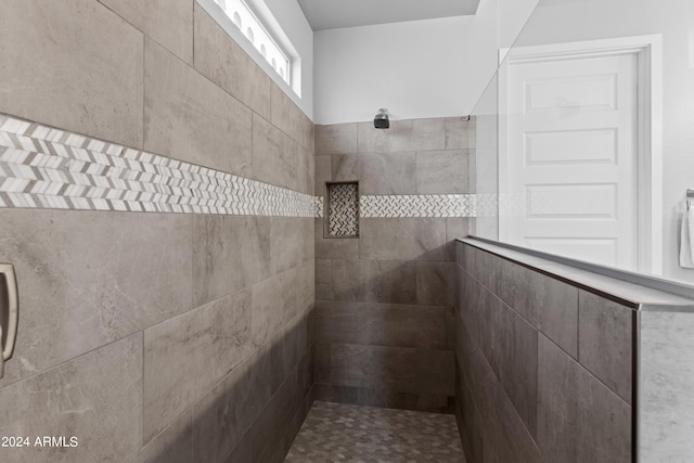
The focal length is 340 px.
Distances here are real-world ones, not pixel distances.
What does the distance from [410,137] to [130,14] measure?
1899 millimetres

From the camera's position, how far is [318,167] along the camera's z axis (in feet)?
8.38

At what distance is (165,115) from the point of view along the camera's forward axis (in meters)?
0.95

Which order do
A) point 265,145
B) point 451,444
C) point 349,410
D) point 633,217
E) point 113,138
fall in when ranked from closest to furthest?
point 633,217, point 113,138, point 265,145, point 451,444, point 349,410

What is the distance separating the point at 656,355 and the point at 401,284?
2024 mm

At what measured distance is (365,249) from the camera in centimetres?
251

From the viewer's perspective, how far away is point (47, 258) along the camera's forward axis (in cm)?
64

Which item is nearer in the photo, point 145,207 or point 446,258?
point 145,207

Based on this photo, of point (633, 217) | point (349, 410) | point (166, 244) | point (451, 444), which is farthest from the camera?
point (349, 410)

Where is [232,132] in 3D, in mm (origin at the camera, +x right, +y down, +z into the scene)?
(-450, -388, 1324)

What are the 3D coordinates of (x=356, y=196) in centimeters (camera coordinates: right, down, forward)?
(7, -27, 258)

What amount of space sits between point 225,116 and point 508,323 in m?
1.23

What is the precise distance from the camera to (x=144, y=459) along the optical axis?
2.86ft

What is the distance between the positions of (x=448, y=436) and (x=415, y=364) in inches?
19.0

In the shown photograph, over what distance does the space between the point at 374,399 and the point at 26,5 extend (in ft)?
8.61

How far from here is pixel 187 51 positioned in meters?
1.05

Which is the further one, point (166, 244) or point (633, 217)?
point (166, 244)

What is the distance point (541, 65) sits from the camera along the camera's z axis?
108cm

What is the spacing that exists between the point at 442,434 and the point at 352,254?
1.32 meters

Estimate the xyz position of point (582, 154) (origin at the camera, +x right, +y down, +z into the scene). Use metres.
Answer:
(0.56, -0.18, 0.80)

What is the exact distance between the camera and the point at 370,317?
2.51m

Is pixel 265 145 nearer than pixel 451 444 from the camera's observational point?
Yes

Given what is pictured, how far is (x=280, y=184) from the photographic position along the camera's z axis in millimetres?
1865
